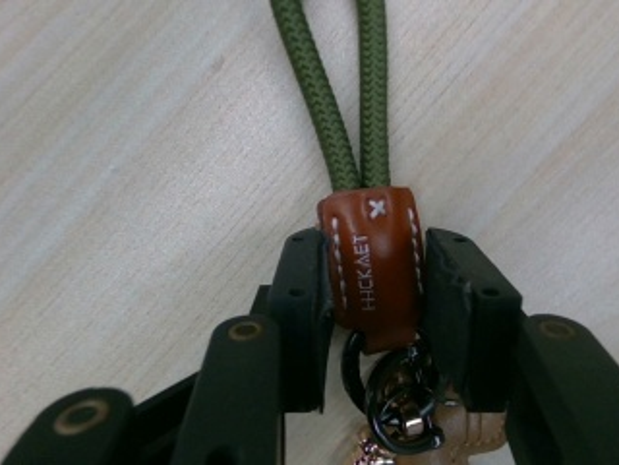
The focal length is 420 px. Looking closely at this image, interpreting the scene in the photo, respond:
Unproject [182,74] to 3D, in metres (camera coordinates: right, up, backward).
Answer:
(-0.032, 0.041, -0.111)

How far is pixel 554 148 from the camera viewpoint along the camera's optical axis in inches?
4.12

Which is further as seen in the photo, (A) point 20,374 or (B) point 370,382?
(A) point 20,374

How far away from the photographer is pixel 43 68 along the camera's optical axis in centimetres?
11.3

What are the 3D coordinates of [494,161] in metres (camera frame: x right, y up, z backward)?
(0.048, 0.018, -0.106)

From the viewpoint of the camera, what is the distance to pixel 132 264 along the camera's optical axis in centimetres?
11.5

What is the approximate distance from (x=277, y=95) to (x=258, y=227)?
3.4cm

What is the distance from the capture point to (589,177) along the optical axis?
0.104 m

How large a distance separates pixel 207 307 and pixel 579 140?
107 millimetres

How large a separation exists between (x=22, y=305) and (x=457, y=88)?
0.128 m

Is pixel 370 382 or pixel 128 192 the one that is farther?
pixel 128 192

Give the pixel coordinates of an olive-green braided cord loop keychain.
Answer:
(335,88)

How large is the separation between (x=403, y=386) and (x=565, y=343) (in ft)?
0.121

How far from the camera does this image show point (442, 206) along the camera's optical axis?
0.108 meters

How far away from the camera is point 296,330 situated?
0.234 feet

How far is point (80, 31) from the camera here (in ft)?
0.368

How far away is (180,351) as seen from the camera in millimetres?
115
